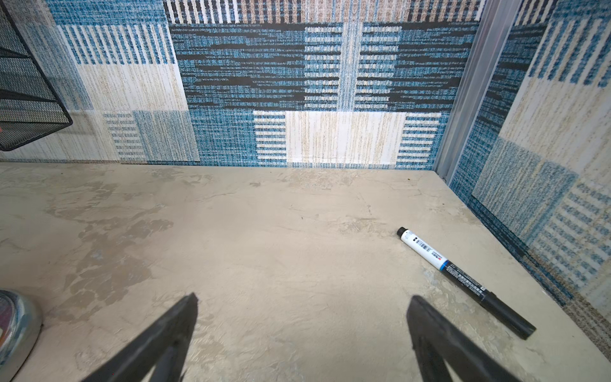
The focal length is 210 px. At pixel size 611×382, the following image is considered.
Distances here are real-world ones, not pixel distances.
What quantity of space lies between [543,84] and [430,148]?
20.0 cm

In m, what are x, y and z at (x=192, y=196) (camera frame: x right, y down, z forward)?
(-0.196, 0.014, 0.384)

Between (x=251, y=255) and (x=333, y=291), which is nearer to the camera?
(x=333, y=291)

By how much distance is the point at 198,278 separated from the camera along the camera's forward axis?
251mm

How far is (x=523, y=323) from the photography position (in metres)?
0.198

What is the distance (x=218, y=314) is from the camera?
21.7 cm

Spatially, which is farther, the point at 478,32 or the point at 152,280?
the point at 478,32

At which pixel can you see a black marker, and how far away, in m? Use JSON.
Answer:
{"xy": [463, 281], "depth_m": 0.234}

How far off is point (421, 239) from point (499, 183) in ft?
0.675

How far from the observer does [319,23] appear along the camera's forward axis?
1.262 feet

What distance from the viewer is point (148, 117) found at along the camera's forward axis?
479 mm

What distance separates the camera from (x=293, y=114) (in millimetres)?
464

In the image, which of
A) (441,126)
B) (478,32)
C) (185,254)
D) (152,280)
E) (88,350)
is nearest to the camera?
(88,350)

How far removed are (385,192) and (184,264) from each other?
0.335m

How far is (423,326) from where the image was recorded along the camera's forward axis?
8.4 centimetres

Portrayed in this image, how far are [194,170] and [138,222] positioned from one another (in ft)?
0.534

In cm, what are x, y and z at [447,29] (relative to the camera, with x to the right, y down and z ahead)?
(25.5, -26.1, 37.7)

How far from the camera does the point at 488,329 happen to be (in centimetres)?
20.5
